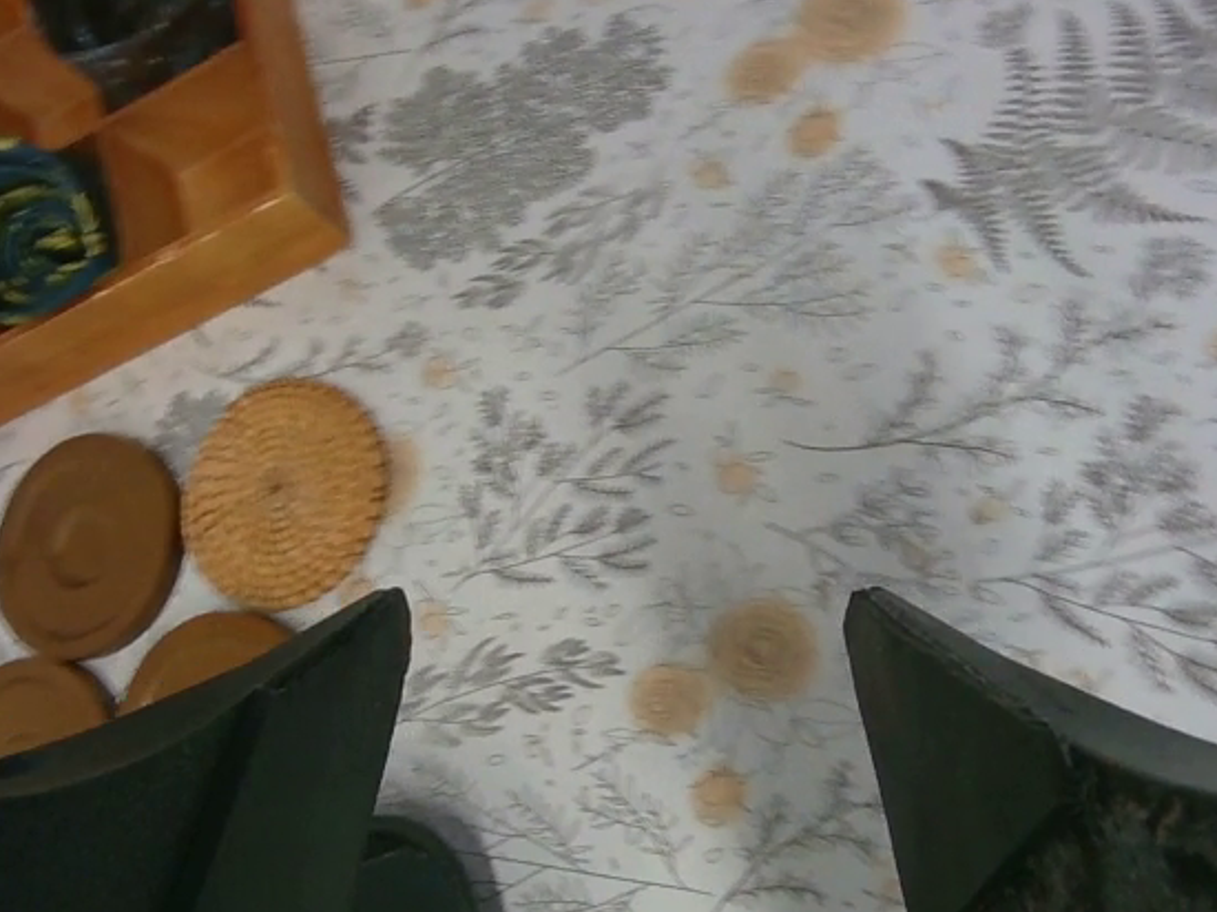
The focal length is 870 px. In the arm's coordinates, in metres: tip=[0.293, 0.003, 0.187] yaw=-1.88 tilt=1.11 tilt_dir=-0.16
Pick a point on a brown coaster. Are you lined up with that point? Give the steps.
Brown coaster: pixel (89, 543)
Going straight down, the gripper lands at: (776, 650)
Gap right in the image ≈ -0.323 m
Gap up in the image ≈ 0.053 m
Image right, in the arm's axes = (cos(yaw), sin(yaw)) = (cos(-1.88), sin(-1.88)) = (-0.304, -0.953)
Image up, in the arm's axes = (-sin(yaw), cos(yaw)) = (0.953, -0.304)
Move = gap right × image right + gap up × image up = -0.323 × (-0.304, -0.953) + 0.053 × (0.953, -0.304) = (0.149, 0.292) m
Target = tip + move = (0.293, 0.003) + (0.149, 0.292) = (0.442, 0.295) m
Distance to move = √(0.149² + 0.292²) = 0.328 m
Lined up (within 0.02 m)? 0.328 ≥ 0.02, so no
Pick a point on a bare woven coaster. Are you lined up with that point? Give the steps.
Bare woven coaster: pixel (286, 488)
Going straight down, the gripper lands at: (776, 650)
Gap right in the image ≈ -0.214 m
Gap up in the image ≈ 0.073 m
Image right, in the arm's axes = (cos(yaw), sin(yaw)) = (cos(-1.88), sin(-1.88)) = (-0.304, -0.953)
Image up, in the arm's axes = (-sin(yaw), cos(yaw)) = (0.953, -0.304)
Move = gap right × image right + gap up × image up = -0.214 × (-0.304, -0.953) + 0.073 × (0.953, -0.304) = (0.135, 0.182) m
Target = tip + move = (0.293, 0.003) + (0.135, 0.182) = (0.428, 0.185) m
Distance to move = √(0.135² + 0.182²) = 0.227 m
Lined up (within 0.02 m)? 0.227 ≥ 0.02, so no
